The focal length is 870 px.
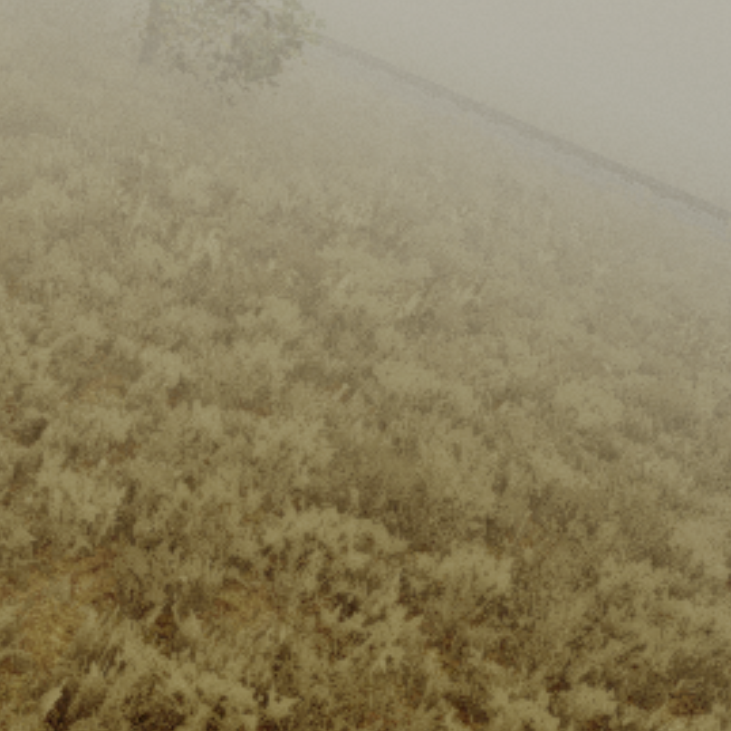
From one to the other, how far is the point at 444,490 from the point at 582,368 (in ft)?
14.6

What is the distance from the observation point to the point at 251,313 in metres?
7.63

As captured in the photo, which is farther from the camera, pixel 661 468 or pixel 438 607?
pixel 661 468

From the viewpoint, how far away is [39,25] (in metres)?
15.6

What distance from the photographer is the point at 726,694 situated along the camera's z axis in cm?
594

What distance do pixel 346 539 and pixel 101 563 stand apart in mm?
1416

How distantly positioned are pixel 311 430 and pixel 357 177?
27.1 ft

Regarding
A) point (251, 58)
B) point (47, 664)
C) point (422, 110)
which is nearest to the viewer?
point (47, 664)

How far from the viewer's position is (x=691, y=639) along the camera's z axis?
545 centimetres

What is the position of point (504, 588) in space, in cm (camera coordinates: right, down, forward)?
(87, 135, 541)

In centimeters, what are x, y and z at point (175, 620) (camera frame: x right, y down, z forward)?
(-99, 133, 479)

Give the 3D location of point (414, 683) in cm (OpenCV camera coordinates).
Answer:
(30, 183, 521)

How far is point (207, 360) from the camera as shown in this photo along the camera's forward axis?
279 inches

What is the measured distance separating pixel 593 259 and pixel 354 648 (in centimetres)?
1067

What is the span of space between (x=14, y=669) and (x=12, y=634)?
0.16 metres

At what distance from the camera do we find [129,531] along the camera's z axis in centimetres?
538

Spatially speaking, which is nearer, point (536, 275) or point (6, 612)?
point (6, 612)

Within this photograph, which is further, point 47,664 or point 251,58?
point 251,58

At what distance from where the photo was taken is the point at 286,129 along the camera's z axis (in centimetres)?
1498

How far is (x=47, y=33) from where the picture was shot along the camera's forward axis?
15.3 m

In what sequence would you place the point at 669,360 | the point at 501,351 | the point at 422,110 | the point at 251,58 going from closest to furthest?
1. the point at 501,351
2. the point at 669,360
3. the point at 251,58
4. the point at 422,110
